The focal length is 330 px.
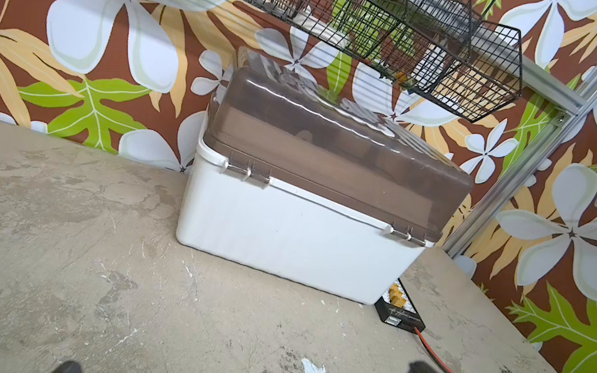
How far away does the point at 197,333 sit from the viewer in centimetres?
31.5

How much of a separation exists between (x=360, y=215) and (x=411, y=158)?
8.3cm

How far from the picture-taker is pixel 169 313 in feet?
1.034

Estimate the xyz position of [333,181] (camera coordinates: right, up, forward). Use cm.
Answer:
(3.7, 0.5, 39.0)

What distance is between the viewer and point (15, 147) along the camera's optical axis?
14.97 inches

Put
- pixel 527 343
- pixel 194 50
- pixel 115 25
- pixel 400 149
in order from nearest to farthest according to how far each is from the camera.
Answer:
1. pixel 400 149
2. pixel 115 25
3. pixel 194 50
4. pixel 527 343

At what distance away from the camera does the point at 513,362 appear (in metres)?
0.602

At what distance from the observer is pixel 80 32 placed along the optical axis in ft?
1.394

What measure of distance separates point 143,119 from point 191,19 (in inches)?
6.58

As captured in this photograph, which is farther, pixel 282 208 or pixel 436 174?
pixel 436 174

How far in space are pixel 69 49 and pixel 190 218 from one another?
1.000 feet

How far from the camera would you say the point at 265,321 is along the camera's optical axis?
1.237 ft

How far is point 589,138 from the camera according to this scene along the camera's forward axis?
0.784 metres

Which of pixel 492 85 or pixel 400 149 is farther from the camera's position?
pixel 492 85

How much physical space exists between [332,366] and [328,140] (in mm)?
239

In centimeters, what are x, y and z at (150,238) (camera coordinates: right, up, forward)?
(-18.6, -6.1, 38.2)

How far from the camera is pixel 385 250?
17.54 inches

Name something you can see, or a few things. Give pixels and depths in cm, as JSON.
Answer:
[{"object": "brown lid", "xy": [333, 169], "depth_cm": 38.4}]
